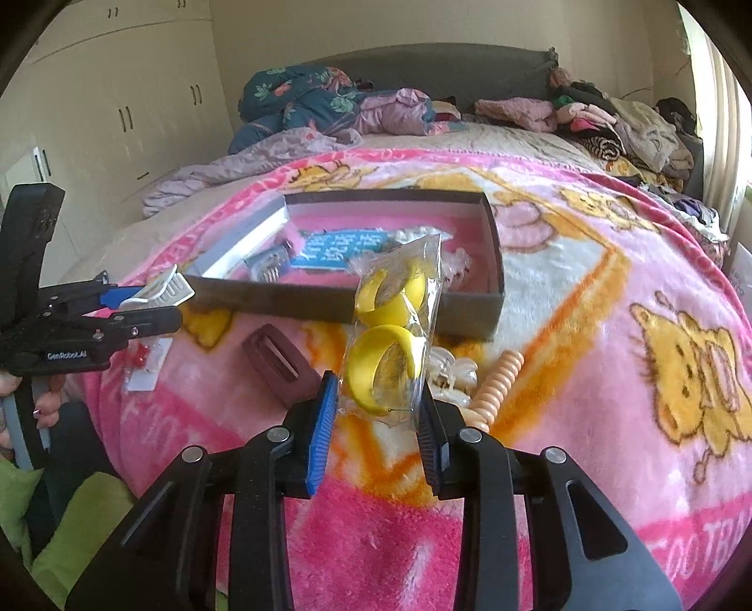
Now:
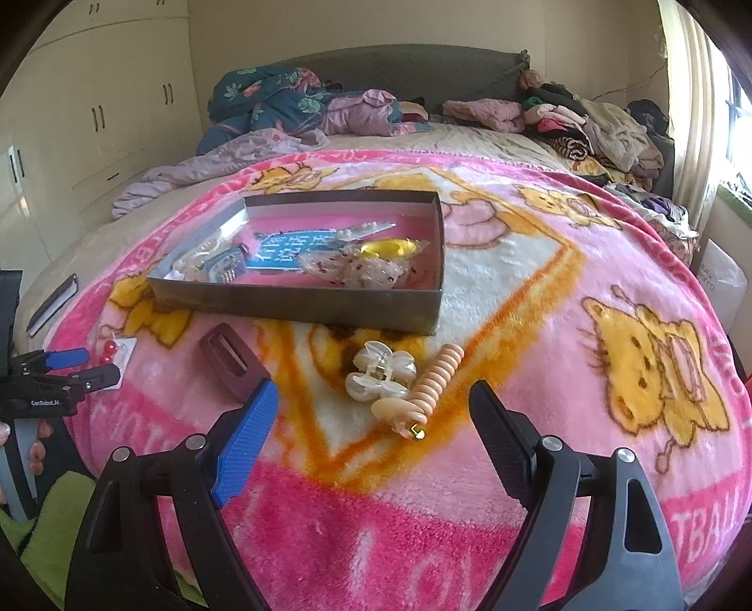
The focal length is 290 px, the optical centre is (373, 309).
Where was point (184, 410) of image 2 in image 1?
[226, 415]
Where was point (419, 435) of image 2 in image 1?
hidden
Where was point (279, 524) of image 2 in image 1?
[329, 538]
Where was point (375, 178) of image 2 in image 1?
[417, 177]
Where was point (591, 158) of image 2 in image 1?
[624, 158]
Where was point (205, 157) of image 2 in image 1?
[237, 156]
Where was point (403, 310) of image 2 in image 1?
[463, 314]
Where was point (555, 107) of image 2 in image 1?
[586, 106]
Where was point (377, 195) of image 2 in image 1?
[421, 194]
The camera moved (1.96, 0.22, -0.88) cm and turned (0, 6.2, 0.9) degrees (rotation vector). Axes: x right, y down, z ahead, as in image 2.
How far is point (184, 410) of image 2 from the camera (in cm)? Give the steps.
Match in image 1: (226, 415)
Lens distortion: too large to triangulate
Estimated depth: about 18.1 cm
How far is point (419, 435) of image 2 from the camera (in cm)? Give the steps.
Match in image 1: hidden, so can't triangulate
Estimated depth: about 15.7 cm
